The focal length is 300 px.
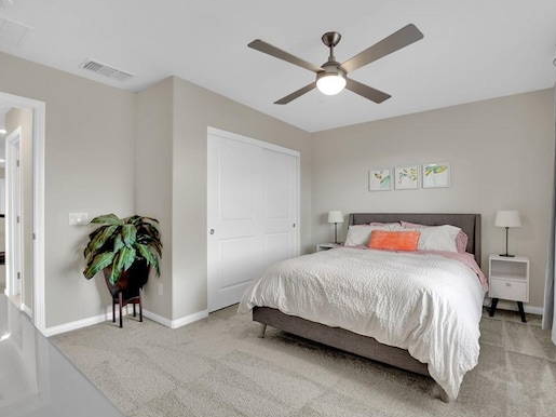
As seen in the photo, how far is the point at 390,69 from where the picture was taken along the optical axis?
296 cm

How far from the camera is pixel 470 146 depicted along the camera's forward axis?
386 centimetres

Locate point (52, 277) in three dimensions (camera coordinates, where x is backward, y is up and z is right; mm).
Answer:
(-3014, -680, -2231)

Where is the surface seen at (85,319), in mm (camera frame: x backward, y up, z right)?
(-3195, -1169, -2024)

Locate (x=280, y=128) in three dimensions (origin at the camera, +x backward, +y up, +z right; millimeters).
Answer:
(-4684, 1247, 38)

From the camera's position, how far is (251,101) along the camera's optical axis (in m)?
3.87

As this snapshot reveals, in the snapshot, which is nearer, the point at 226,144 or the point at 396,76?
the point at 396,76

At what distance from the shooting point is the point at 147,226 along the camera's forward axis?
3331 millimetres

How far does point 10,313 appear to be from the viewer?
1234mm

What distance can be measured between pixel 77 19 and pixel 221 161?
187cm

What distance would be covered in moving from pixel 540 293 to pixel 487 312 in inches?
24.5

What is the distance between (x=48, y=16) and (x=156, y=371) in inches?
108

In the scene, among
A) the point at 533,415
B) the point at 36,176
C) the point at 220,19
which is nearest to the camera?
the point at 533,415

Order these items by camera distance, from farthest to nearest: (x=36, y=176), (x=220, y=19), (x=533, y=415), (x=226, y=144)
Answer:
(x=226, y=144) > (x=36, y=176) > (x=220, y=19) > (x=533, y=415)

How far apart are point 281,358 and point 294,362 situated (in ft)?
0.41

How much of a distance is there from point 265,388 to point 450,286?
57.9 inches

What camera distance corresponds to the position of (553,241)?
243 cm

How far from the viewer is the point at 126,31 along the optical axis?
242 cm

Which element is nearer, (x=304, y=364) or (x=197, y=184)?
(x=304, y=364)

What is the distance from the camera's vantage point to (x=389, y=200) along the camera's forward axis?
4.48m

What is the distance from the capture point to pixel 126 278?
310 centimetres

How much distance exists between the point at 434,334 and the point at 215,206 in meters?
2.67

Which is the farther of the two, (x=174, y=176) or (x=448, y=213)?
(x=448, y=213)
